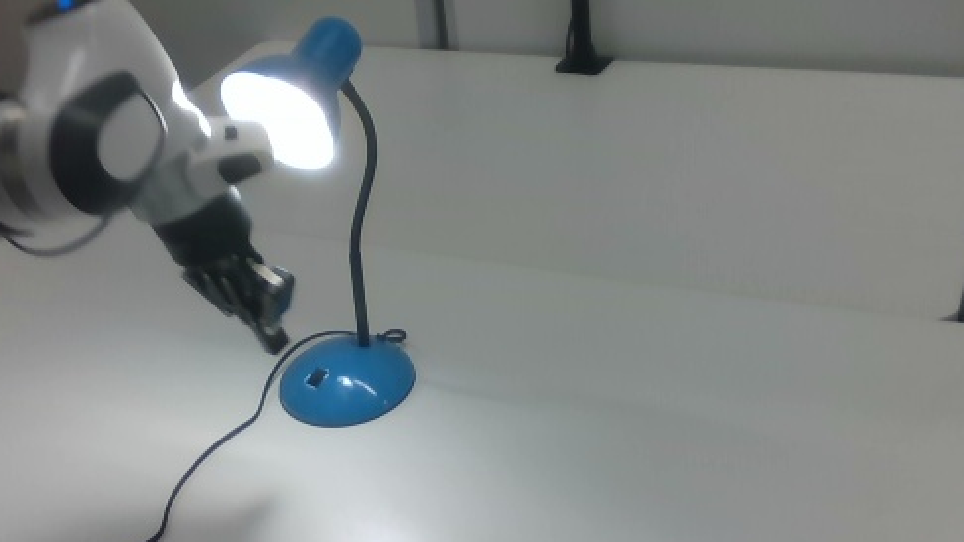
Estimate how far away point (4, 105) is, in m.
0.840
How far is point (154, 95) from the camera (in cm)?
88.7
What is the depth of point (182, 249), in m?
0.967
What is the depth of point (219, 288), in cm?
102.6
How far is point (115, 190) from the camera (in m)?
0.832
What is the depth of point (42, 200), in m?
0.821
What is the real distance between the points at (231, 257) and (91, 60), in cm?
20.5
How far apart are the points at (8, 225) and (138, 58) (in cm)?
15.3
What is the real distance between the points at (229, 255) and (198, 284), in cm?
9.5
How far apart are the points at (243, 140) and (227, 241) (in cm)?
8.8
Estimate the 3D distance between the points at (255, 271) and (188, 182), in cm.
10.3
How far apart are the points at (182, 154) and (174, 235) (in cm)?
7.4
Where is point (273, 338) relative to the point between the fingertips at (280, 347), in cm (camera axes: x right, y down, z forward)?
-0.4, -0.9, -2.3
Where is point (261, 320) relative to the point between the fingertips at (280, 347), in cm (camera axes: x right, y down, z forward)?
-1.3, -2.5, -4.1
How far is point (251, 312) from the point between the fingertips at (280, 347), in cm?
6.5
